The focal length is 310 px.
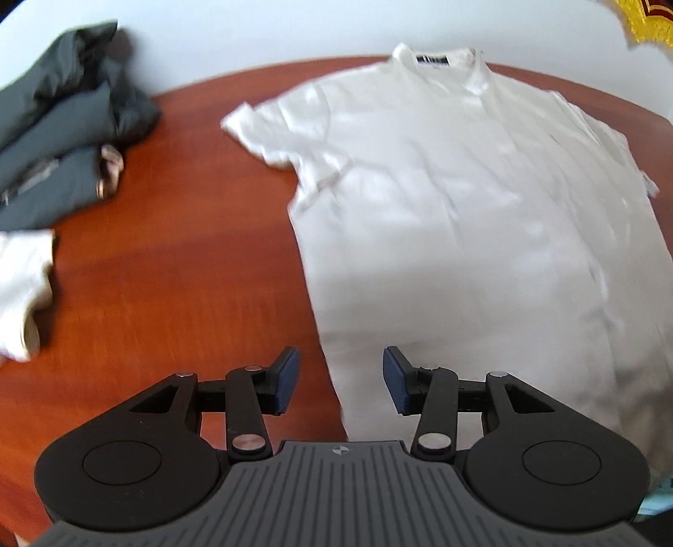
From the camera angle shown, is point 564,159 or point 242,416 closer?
point 242,416

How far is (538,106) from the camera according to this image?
1.235ft

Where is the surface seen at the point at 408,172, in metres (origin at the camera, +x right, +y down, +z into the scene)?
(0.069, -0.110, 0.308)

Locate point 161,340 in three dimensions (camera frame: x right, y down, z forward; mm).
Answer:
(-150, 50, 230)

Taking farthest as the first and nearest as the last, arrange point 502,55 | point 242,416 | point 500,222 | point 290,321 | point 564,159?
1. point 502,55
2. point 564,159
3. point 500,222
4. point 290,321
5. point 242,416

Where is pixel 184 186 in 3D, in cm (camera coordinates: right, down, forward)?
(-17.4, -10.4, 31.1)

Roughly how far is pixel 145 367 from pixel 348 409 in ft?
0.553

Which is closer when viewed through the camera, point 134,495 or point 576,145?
point 134,495

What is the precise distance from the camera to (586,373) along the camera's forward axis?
202mm

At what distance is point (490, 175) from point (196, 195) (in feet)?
1.061

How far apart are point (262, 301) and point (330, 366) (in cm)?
7.7

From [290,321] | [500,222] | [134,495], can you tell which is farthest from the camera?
[500,222]

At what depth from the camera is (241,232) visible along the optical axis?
278 mm

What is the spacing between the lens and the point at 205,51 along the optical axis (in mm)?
385

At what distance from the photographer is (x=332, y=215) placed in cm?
28.3

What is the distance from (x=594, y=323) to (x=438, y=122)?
0.953 ft

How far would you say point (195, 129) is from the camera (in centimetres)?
36.1

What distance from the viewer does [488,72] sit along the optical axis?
39.8 centimetres

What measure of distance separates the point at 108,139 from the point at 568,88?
870mm

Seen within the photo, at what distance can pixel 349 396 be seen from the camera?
0.204m

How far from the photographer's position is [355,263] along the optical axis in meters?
0.257

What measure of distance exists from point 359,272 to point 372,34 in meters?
0.441
